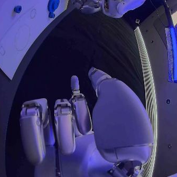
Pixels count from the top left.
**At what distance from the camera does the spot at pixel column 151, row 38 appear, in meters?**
Approximately 1.286m.

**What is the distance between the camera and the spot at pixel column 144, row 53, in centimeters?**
Approximately 139.0cm.

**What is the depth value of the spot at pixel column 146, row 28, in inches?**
Approximately 59.7in.

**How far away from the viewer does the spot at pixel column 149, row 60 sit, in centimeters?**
Approximately 126.7cm.

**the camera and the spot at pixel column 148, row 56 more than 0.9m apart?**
Yes.

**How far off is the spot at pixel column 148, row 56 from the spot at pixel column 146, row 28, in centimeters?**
Approximately 99.8cm.

